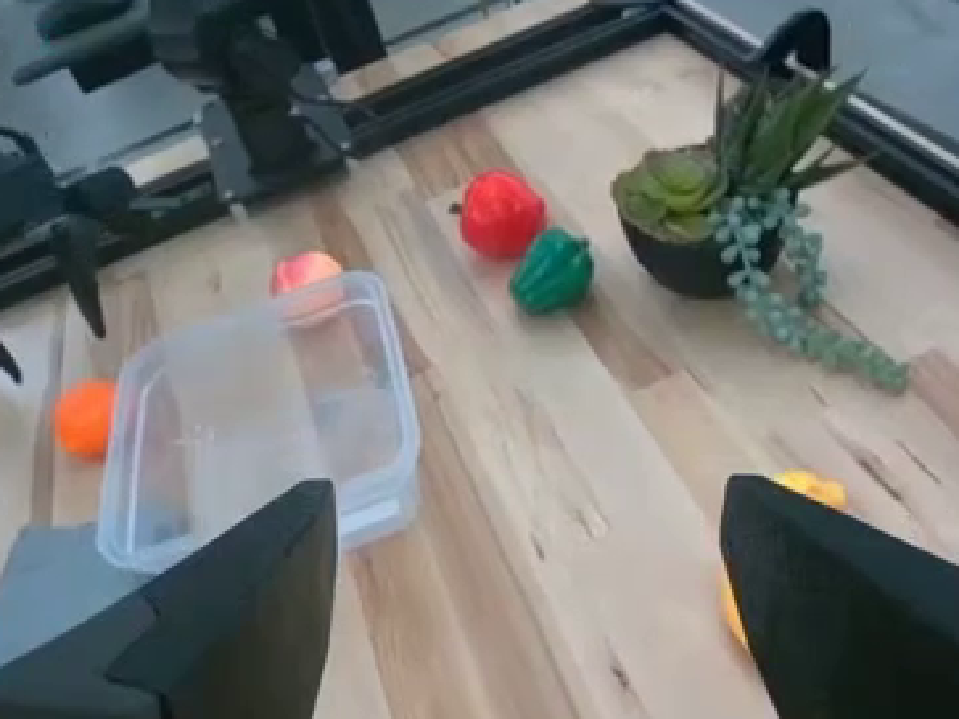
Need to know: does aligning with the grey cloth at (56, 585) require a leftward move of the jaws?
Yes

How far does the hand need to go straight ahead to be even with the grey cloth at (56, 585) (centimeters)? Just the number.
30.8

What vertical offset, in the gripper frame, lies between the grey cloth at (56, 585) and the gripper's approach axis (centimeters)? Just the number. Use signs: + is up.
-23.0

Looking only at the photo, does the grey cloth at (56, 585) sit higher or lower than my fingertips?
Lower

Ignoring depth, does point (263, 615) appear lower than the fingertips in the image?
Yes

